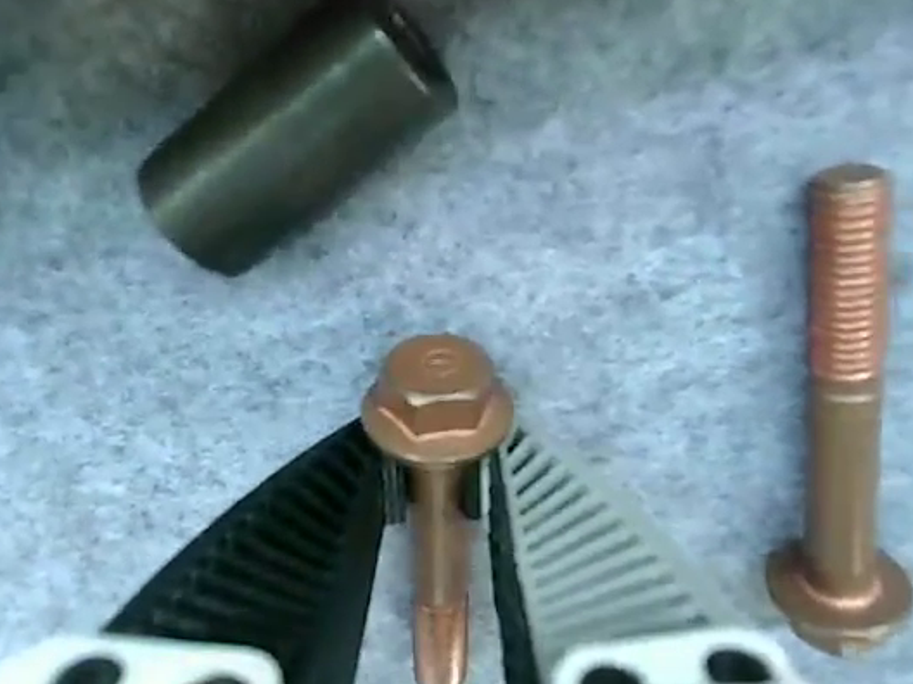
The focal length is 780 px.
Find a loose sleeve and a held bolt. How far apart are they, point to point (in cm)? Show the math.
Loose sleeve: at (296, 125), depth ≈ 8.0 cm
Held bolt: at (434, 406), depth ≈ 10.1 cm
Gap in the image plane ≈ 3.4 cm
Depth gap = 10.1 - 8.0 = 2.1 cm
Total distance = √(gap in the image plane² + depth gap²) = √(3.4² + 2.1²) = 4.0 cm
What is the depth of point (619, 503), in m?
0.10
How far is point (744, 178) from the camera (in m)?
0.10
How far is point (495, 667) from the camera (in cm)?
14.4
